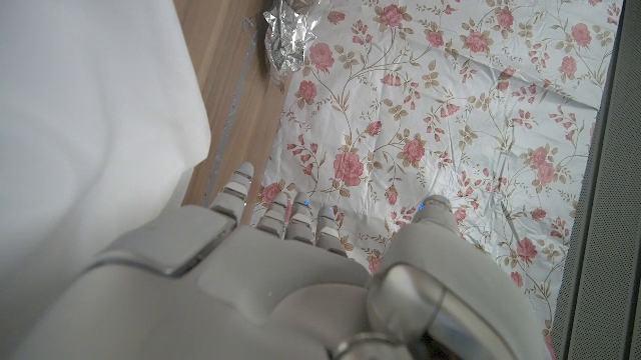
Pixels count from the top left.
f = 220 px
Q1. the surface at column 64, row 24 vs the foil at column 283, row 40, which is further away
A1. the foil at column 283, row 40

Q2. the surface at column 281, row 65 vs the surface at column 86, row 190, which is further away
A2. the surface at column 281, row 65

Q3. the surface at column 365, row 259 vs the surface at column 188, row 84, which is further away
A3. the surface at column 365, row 259

